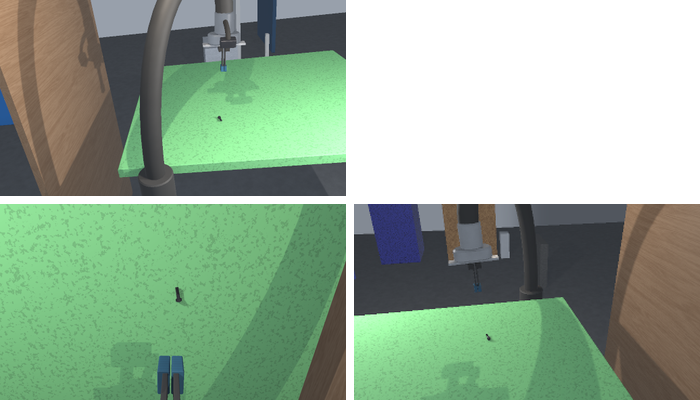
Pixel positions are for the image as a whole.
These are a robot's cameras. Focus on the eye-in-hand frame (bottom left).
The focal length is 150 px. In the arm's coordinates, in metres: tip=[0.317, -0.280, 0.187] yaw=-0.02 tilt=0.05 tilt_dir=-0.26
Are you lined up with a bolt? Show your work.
Bolt: pixel (177, 295)
Where the gripper would land: (167, 303)
Error right in the image: about 0.019 m
Error up in the image: about 0.016 m
Image right, in the arm's axes = (cos(yaw), sin(yaw)) = (cos(-0.02), sin(-0.02)) = (1.000, -0.020)
Image up, in the arm's axes = (-sin(yaw), cos(yaw)) = (0.020, 1.000)
Move = error right * image right + error up * image up = 0.019 * (1.000, -0.020) + 0.016 * (0.020, 1.000) = (0.019, 0.016) m
Target = tip + move = (0.317, -0.280) + (0.019, 0.016) = (0.336, -0.264) m
Distance to move = sqrt(0.019^2 + 0.016^2) = 0.025 m
Lined up (within 0.02 m)? 0.025 >= 0.02, so no
